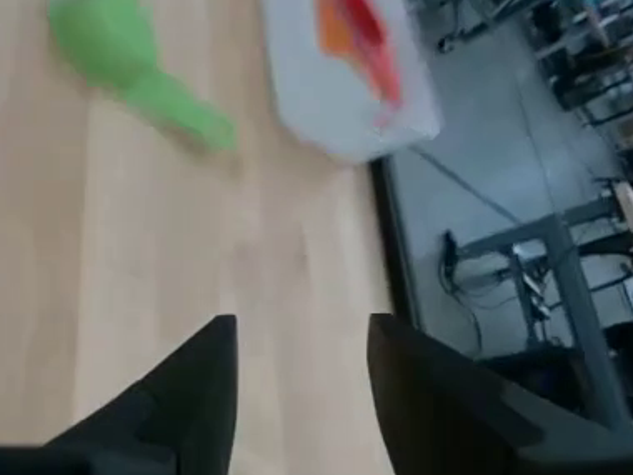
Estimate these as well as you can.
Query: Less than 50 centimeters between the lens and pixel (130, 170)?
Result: yes
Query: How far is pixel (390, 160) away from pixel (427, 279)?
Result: roughly 206 centimeters
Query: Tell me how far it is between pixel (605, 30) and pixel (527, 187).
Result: roughly 160 centimeters
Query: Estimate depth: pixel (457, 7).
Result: roughly 399 centimeters
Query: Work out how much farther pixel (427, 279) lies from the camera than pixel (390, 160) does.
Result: roughly 199 centimeters
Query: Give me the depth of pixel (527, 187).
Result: roughly 438 centimeters
